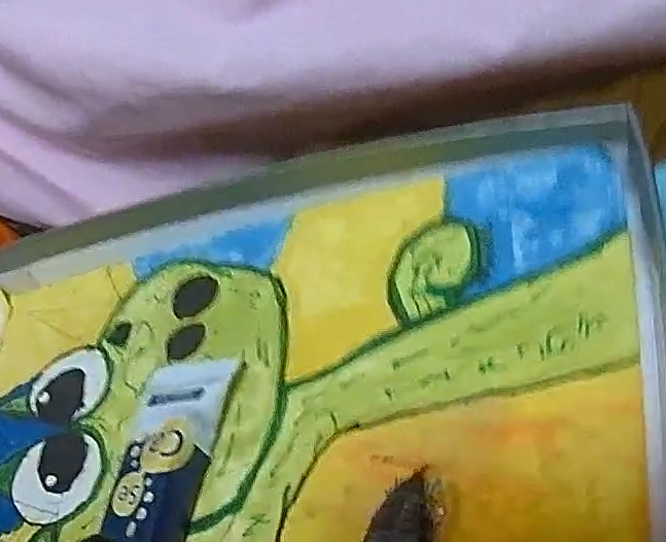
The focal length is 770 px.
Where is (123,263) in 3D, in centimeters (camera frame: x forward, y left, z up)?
(36.0, 10.1, 0.6)

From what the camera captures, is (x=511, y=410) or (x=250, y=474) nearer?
(x=511, y=410)

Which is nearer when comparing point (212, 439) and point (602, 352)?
point (602, 352)

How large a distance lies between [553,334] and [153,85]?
0.741 ft

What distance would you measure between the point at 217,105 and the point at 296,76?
0.139ft

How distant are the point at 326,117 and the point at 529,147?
0.108 m

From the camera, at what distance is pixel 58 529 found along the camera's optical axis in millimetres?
277

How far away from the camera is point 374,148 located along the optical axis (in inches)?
11.56

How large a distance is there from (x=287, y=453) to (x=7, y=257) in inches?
8.51

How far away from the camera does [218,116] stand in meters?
0.358

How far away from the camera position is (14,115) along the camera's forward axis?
402 millimetres

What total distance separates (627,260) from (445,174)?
7.9 centimetres

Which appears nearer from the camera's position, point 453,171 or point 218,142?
point 453,171

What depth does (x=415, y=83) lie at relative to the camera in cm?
32.3

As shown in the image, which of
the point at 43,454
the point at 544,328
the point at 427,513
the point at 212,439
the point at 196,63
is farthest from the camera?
the point at 196,63

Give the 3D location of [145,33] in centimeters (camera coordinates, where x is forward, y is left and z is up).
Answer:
(35.3, 9.2, 11.7)

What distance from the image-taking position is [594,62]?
29.8 centimetres

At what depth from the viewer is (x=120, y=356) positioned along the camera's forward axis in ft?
1.062

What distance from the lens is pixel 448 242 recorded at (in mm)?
274

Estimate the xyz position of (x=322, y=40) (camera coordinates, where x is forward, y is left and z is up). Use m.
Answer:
(0.332, 0.006, 0.103)

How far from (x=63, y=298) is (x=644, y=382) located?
0.281 m

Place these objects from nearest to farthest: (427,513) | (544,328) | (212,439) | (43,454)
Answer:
1. (427,513)
2. (544,328)
3. (212,439)
4. (43,454)

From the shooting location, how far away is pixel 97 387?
31.8 cm
